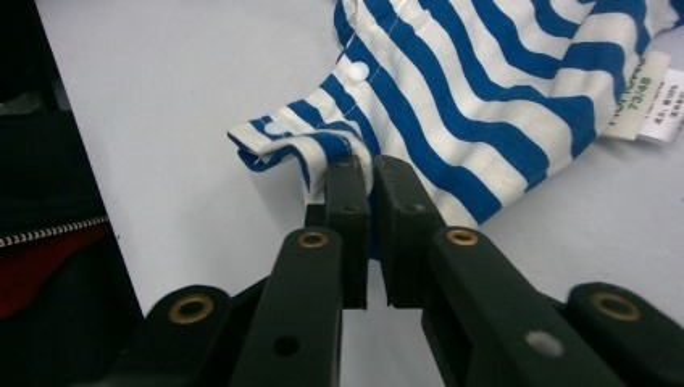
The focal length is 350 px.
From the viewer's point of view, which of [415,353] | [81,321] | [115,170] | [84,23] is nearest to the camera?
[415,353]

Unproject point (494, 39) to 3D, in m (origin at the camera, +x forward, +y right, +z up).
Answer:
(0.129, 0.057, 0.057)

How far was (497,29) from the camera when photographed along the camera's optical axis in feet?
0.425

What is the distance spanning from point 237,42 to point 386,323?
0.157 m

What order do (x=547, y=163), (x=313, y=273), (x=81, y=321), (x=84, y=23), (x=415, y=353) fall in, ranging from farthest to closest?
(x=84, y=23), (x=81, y=321), (x=415, y=353), (x=547, y=163), (x=313, y=273)

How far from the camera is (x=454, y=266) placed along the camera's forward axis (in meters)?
0.064

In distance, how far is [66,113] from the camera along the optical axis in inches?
8.50

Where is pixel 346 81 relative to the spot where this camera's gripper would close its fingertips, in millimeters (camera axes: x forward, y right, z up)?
(29, -7, 52)

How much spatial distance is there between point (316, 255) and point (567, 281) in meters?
0.090

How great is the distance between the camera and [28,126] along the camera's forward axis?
222mm

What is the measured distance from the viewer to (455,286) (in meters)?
0.062

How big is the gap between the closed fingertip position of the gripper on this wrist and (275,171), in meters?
0.059

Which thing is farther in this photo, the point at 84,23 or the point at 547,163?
the point at 84,23

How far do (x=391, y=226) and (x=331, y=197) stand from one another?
1.6 centimetres

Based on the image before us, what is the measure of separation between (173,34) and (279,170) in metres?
0.118

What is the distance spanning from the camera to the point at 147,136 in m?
0.183

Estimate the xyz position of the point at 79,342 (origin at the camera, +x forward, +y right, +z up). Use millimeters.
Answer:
(156, -117, -67)

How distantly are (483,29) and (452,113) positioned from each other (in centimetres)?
3.9

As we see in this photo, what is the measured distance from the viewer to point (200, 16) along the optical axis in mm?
200

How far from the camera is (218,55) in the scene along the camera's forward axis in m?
0.186

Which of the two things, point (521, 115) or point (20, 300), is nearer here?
point (521, 115)

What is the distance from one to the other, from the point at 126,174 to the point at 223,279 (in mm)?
83

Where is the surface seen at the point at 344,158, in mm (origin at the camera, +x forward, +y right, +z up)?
(108, 1, 11)

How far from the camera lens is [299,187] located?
0.149 m

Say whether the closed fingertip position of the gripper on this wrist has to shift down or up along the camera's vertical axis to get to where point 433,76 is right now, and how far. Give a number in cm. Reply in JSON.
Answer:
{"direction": "up", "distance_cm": 4.8}

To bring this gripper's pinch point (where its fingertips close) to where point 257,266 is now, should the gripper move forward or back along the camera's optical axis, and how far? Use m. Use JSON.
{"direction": "forward", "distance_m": 0.030}

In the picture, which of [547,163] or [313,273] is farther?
[547,163]
